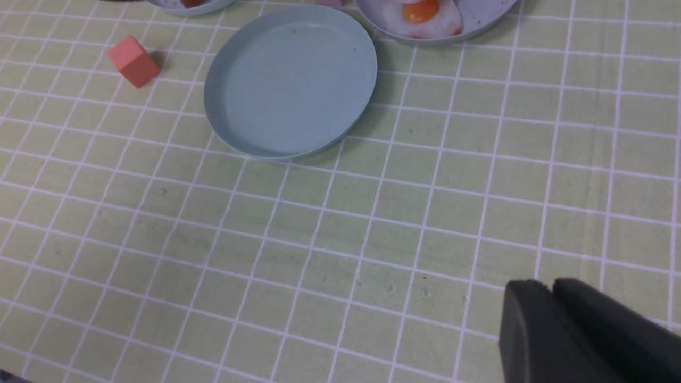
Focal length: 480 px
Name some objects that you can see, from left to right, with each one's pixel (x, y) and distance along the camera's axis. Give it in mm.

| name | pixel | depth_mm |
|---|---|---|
| red block | [128, 56] | 534 |
| light blue plate | [291, 82] | 514 |

